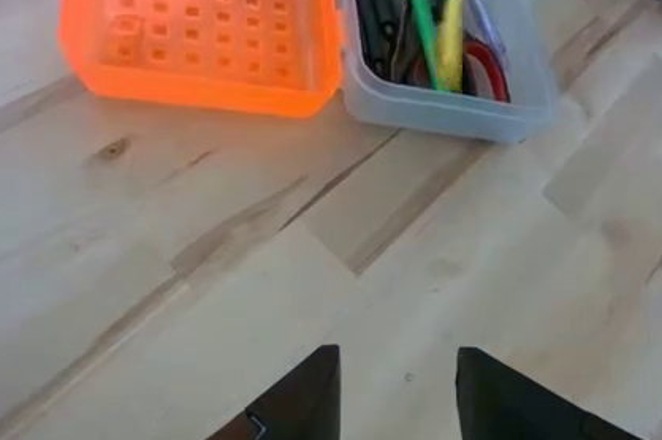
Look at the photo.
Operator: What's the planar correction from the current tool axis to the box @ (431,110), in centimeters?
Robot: Right 3.3 cm, then up 4.6 cm.
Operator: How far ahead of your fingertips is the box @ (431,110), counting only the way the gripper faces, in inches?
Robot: 7.9 in.
